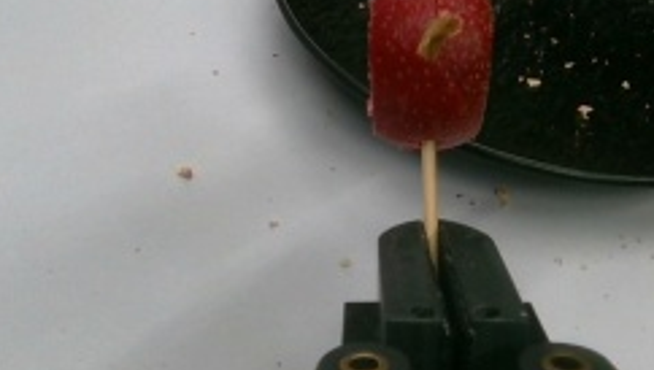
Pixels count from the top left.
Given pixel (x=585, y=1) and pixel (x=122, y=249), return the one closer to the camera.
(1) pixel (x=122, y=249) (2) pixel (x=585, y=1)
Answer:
(1) pixel (x=122, y=249)
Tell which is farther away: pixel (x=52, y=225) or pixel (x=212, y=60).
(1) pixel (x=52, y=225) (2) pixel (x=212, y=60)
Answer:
(2) pixel (x=212, y=60)
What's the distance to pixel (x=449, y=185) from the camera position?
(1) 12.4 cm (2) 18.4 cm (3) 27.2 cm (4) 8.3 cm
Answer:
(2) 18.4 cm
